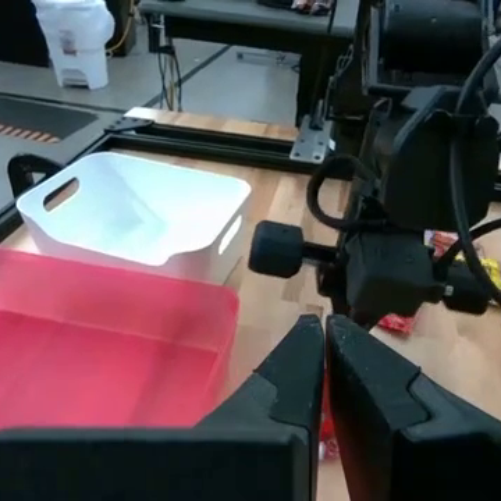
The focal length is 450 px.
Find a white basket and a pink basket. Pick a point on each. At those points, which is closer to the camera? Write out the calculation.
White basket: at (148, 217), depth ≈ 53.0 cm
Pink basket: at (16, 340), depth ≈ 38.6 cm
Depths: 38.6 < 53.0
Closer to the camera: pink basket
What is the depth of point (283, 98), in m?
3.40
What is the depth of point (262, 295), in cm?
45.7
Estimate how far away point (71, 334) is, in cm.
39.6
